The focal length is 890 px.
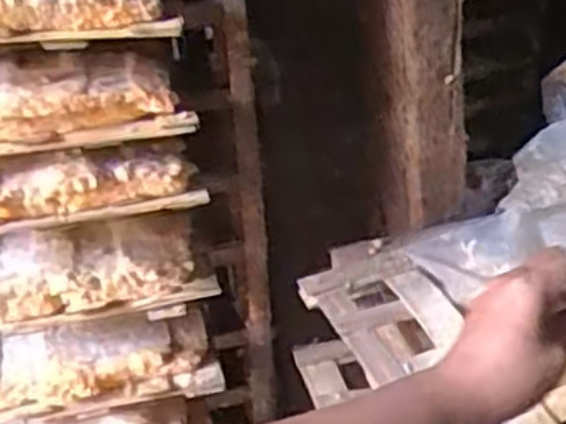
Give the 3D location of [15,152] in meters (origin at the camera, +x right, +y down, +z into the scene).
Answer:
(-0.185, -0.043, 0.642)

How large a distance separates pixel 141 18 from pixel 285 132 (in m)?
0.222

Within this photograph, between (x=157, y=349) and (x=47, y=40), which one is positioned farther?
(x=157, y=349)

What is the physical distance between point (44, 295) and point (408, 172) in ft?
1.101

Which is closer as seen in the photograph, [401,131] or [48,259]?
[48,259]

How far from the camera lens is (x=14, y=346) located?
2.582ft

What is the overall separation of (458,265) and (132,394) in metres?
0.289

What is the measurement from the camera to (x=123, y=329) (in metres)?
0.795

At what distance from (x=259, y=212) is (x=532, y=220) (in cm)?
22.7

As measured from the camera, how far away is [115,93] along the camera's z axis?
2.118 ft

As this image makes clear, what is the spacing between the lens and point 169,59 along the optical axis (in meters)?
0.704

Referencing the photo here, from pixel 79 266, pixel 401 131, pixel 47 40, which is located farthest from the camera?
pixel 401 131

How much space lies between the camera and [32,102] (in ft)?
2.053

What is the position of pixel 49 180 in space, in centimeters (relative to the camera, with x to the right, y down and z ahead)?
(-16.2, -2.3, 64.6)

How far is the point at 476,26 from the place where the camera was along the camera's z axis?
4.945 feet

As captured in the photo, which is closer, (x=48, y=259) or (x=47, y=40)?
(x=47, y=40)

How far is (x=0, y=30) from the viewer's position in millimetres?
592

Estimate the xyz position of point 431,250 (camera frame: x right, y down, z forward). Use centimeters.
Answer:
(12.2, 3.1, 72.3)

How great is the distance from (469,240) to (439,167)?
0.413 feet

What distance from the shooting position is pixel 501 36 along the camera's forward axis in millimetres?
1526

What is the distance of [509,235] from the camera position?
2.336ft

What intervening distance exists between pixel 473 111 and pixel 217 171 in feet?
3.228

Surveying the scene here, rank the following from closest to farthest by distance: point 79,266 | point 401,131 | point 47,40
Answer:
point 47,40 → point 79,266 → point 401,131
